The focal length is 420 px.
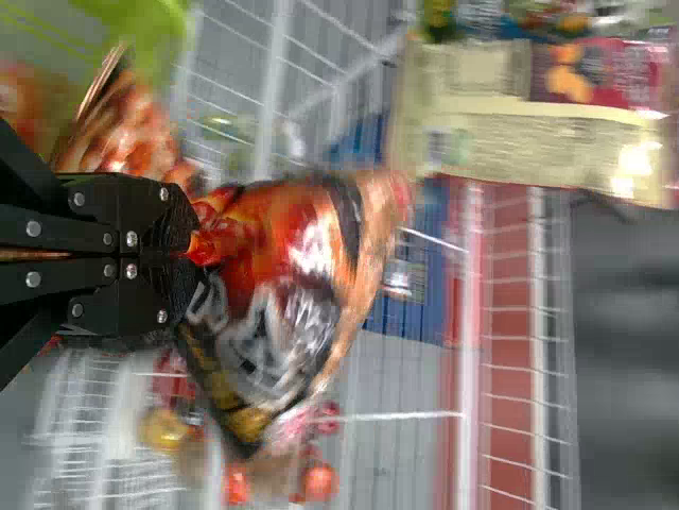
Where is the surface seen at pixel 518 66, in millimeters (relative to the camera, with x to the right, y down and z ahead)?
(142, -152, 339)

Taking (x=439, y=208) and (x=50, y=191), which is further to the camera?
(x=439, y=208)

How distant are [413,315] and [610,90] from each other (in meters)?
0.26

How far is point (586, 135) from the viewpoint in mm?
331

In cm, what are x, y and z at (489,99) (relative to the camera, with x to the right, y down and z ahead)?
(11.9, -12.6, 34.1)

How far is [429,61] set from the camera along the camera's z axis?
0.36 m

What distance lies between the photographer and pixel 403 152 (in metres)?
0.37

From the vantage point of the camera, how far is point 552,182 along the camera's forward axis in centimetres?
34.3

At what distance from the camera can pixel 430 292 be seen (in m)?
0.44

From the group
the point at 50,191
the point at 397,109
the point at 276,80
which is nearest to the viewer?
the point at 50,191

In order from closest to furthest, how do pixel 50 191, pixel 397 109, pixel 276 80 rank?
pixel 50 191 → pixel 276 80 → pixel 397 109

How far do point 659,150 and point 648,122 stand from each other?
0.96 inches

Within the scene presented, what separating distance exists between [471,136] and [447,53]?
8.0 centimetres

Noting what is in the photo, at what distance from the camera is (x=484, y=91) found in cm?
34.3

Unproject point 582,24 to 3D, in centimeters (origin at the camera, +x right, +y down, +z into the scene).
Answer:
(21.3, -20.3, 36.9)

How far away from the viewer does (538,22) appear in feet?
1.23

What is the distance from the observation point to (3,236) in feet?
0.29

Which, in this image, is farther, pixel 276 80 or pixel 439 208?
pixel 439 208

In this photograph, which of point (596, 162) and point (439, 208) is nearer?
point (596, 162)

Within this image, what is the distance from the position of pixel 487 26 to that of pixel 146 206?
1.238ft

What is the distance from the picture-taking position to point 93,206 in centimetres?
11.6

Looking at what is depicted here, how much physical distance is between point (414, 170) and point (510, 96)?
97 millimetres
